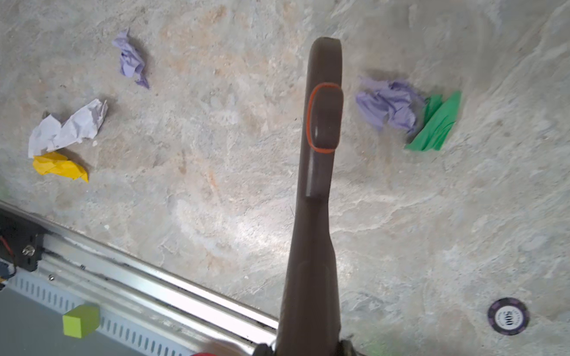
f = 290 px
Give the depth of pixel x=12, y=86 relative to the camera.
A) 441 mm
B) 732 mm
A
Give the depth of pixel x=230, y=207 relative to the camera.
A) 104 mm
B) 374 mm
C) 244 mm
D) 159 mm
B
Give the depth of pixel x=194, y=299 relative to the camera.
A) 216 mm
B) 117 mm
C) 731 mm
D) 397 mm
D
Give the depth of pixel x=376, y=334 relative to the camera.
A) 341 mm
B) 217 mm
A
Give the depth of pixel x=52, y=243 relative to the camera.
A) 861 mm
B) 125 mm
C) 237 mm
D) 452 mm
D
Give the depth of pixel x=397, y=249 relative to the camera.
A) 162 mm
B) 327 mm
B
